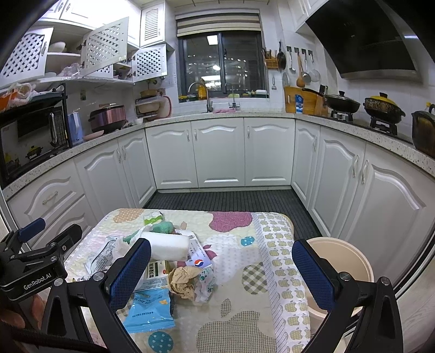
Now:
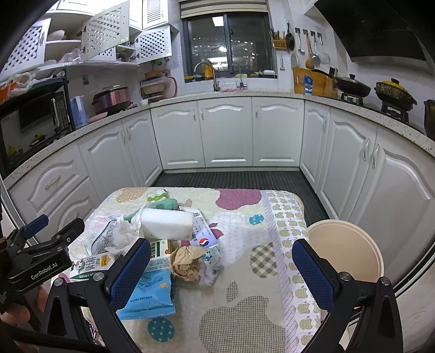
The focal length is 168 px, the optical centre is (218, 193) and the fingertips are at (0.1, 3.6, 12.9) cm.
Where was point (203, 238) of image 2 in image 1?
[198, 259]
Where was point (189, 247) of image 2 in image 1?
[185, 267]
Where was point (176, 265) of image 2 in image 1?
[174, 284]
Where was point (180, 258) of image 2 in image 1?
[177, 277]
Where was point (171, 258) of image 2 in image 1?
[168, 277]
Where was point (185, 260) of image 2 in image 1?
[182, 279]
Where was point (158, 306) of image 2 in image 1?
[159, 321]
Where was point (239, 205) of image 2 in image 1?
[231, 228]
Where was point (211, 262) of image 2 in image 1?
[206, 281]
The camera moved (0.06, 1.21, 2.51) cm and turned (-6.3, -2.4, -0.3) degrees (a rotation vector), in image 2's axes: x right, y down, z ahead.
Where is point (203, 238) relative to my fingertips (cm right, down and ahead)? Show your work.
Same point in image 1: (198, 259)
Lens distortion: small
Without the rotation = (198, 259) rotated by (6.3, 2.4, 0.3) degrees = (205, 238)
Shift in x = 205 − 203 = 2 px, too small to triangulate
Depth by eye ≈ 29.9 cm
Right of the camera ≈ -2.7 cm
Down from the camera ≈ 8.3 cm
Offset = (right, down, depth) − fingertips = (-2.7, 8.3, 29.9) − (0.1, 3.6, 12.9) = (-2.8, 4.7, 17.0) cm
If I closed now, would that point be between the fingertips? no
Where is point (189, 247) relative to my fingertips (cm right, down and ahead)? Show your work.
Same point in image 1: (185, 267)
Lens distortion: small
Without the rotation = (185, 267) rotated by (6.3, 2.4, 0.3) degrees = (193, 245)
Shift in x = 193 − 189 = 4 px, too small to triangulate
Depth by eye ≈ 25.8 cm
Right of the camera ≈ -4.7 cm
Down from the camera ≈ 8.7 cm
Offset = (right, down, depth) − fingertips = (-4.7, 8.7, 25.8) − (0.1, 3.6, 12.9) = (-4.8, 5.1, 12.9) cm
If I closed now, would that point be between the fingertips? no
